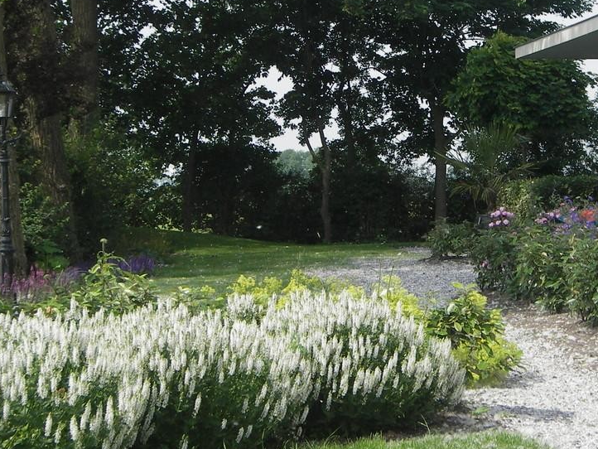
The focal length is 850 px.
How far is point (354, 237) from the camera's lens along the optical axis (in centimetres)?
2378

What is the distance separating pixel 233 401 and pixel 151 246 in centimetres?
1378

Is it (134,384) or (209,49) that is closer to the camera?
(134,384)

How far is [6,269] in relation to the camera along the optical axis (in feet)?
29.8

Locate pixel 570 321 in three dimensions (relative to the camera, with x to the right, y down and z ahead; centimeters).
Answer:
(248, 88, 775)

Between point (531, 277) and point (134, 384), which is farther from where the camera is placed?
point (531, 277)

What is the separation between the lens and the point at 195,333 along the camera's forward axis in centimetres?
452

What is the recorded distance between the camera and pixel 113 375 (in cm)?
399

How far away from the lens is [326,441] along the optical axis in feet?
15.0

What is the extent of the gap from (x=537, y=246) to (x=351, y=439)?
4507 mm

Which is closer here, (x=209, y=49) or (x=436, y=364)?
(x=436, y=364)

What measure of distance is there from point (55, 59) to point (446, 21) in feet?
42.5

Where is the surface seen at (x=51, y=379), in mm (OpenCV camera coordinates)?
(-1084, 682, 3814)

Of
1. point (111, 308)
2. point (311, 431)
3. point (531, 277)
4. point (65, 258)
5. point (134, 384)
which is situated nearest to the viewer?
point (134, 384)

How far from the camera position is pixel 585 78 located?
19.2m

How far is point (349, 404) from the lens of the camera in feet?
15.2

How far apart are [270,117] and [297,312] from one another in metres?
20.5

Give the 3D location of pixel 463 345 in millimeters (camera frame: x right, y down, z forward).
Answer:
(1152, 850, 5957)

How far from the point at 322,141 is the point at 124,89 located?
19.4 ft

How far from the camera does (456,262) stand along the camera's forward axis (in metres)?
14.1

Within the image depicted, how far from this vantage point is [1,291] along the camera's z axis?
8395 millimetres

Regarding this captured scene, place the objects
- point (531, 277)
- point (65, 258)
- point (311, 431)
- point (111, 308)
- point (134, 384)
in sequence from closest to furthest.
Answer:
point (134, 384) → point (311, 431) → point (111, 308) → point (531, 277) → point (65, 258)

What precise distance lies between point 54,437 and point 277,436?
1287mm
